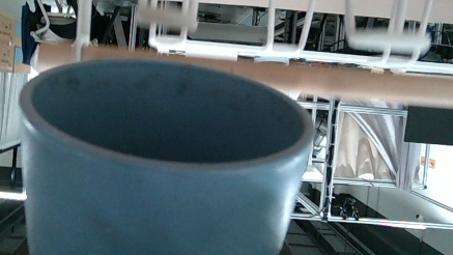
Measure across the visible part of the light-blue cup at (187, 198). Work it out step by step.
Real size ≈ 6.3 cm
Edges: (27, 198), (293, 198)
Apparent size = 293 - 27 = 266 px
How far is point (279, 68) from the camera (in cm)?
17.5
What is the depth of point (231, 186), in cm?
8.0
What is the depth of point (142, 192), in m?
0.08
